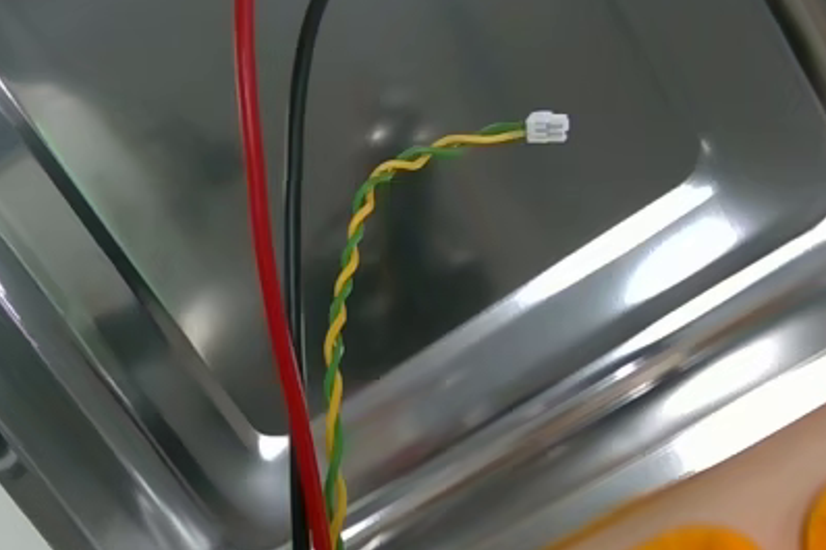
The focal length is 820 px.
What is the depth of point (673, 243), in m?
0.217
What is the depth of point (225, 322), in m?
0.232
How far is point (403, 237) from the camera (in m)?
0.222
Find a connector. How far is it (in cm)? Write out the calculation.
Pixel: (551, 131)
Opposite edges: (526, 127), (569, 127)
Apparent size = 569 - 526 = 43 px
Real size ≈ 1.1 cm
Depth = focal length × real size / apparent size = 820 × 1.1 / 43 = 21.0 cm
